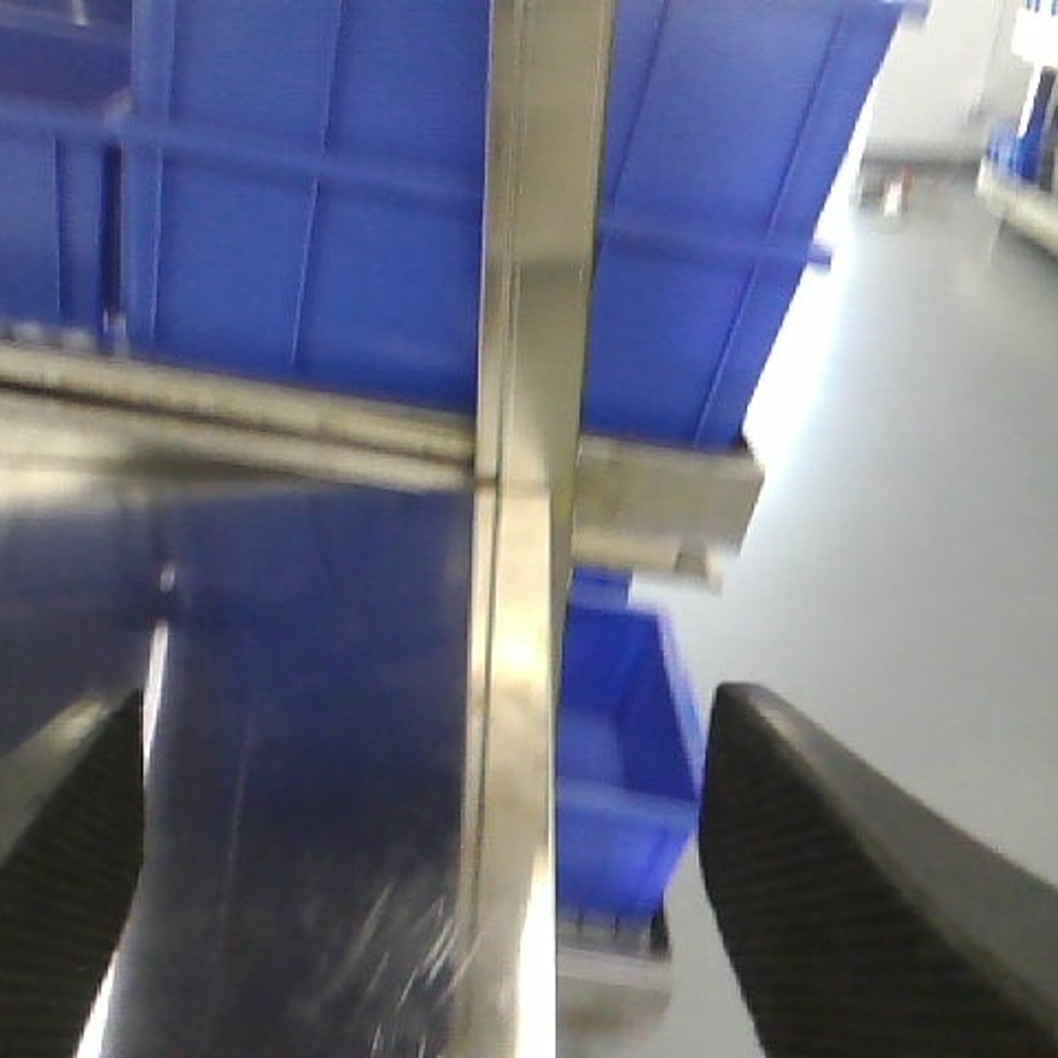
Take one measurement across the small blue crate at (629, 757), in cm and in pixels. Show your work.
Physical size ~ 34.4 cm
Edges: (621, 917), (637, 611)
Size in the image = sqrt((637 - 621)**2 + (917 - 611)**2) = 306 px
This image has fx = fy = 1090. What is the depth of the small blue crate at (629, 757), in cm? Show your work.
Depth = focal length * physical size / size in the image = 1090 * 34.4 / 306 = 122.5 cm
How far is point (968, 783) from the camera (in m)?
1.652
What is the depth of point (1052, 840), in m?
1.549
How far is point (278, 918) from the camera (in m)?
0.414
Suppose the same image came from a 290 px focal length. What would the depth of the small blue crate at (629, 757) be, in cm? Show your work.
Depth = focal length * physical size / size in the image = 290 * 34.4 / 306 = 32.6 cm
